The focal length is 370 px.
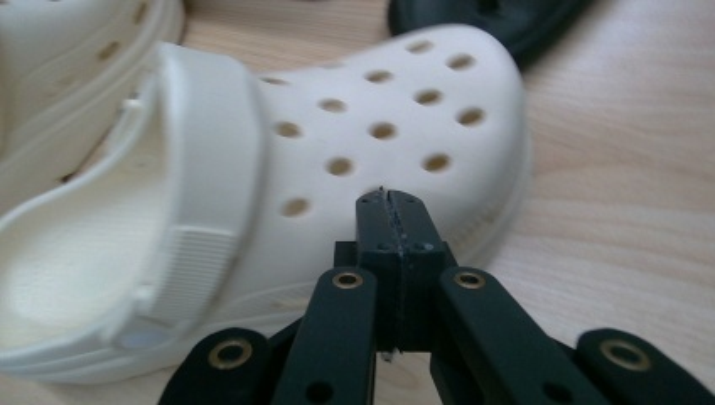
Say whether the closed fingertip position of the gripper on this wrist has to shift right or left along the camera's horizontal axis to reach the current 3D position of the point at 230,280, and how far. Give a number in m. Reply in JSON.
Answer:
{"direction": "left", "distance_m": 0.044}

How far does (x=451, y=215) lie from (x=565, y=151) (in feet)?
0.348

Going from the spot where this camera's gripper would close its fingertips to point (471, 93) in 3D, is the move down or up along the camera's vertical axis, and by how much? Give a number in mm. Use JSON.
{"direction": "up", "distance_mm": 43}

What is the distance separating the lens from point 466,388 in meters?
0.063

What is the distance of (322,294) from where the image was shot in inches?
2.69

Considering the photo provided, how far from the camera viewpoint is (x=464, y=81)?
5.04 inches

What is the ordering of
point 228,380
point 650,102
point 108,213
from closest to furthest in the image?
point 228,380
point 108,213
point 650,102

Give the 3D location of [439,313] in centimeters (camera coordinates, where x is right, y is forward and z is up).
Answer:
(1.7, 7.3, -2.2)

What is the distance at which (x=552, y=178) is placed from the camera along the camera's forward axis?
0.600ft

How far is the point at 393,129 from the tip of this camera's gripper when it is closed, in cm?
3.2

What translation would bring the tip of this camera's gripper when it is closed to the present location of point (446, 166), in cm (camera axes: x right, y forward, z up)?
(1.9, 0.1, 1.8)

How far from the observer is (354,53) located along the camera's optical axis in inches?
9.59

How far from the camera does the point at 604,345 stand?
56mm

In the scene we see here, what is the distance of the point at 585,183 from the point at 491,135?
9.5cm

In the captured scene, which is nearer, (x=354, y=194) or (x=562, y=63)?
(x=354, y=194)

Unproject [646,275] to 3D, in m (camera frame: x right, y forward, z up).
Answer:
(0.125, 0.157, -0.032)

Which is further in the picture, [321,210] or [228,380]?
[321,210]

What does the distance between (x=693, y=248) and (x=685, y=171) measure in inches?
1.55

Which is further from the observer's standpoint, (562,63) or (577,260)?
(562,63)

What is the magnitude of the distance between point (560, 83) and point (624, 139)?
46 mm

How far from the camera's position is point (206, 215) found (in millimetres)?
88

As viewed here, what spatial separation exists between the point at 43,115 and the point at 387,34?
21.7cm

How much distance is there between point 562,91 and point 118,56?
0.279m

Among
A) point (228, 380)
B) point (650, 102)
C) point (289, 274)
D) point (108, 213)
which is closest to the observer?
point (228, 380)

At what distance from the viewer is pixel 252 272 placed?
102mm

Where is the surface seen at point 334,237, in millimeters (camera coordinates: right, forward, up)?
(-6, 106, -10)

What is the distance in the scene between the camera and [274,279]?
0.341 feet
